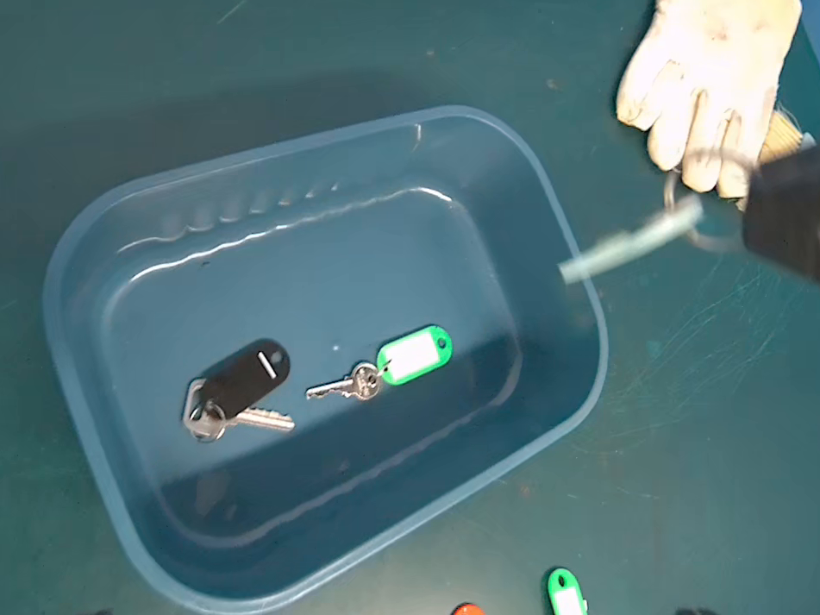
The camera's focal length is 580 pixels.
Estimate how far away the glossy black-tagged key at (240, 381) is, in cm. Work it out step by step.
Actual span ≈ 4.9 cm
Edges: (196, 411), (285, 352)
Apparent span = √((285 − 196)² + (411 − 352)²) = 107 px
Distance = focal length × actual span ÷ apparent span = 580 × 4.9 ÷ 107 = 26.6 cm
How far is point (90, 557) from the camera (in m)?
0.248
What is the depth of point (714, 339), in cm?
41.8
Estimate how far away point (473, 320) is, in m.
0.342
